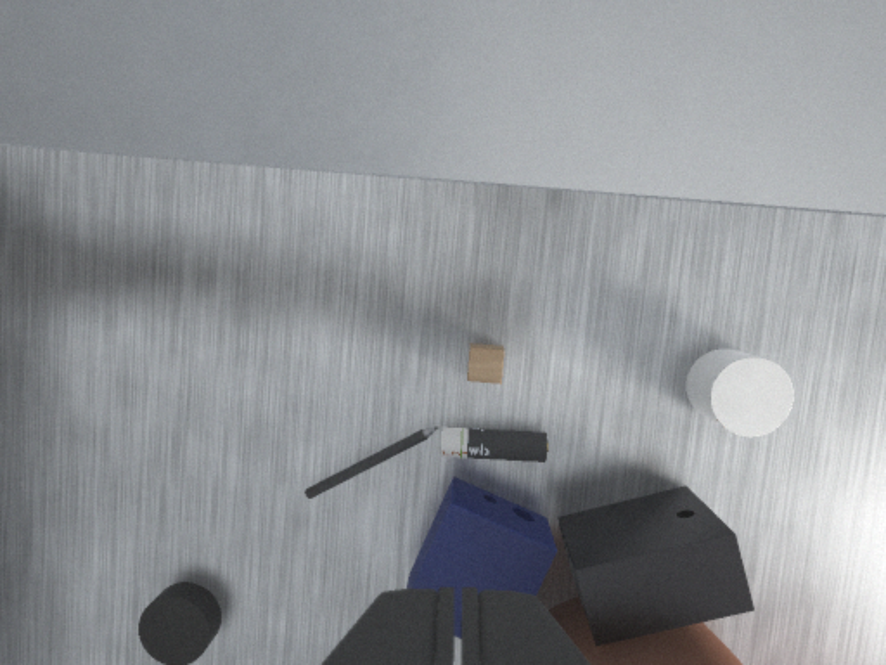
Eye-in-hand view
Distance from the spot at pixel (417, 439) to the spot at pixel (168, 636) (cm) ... 20.7
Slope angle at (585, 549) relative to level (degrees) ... 90
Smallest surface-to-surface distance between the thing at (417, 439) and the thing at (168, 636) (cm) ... 9.7
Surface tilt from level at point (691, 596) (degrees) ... 0
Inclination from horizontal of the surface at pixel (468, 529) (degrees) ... 0
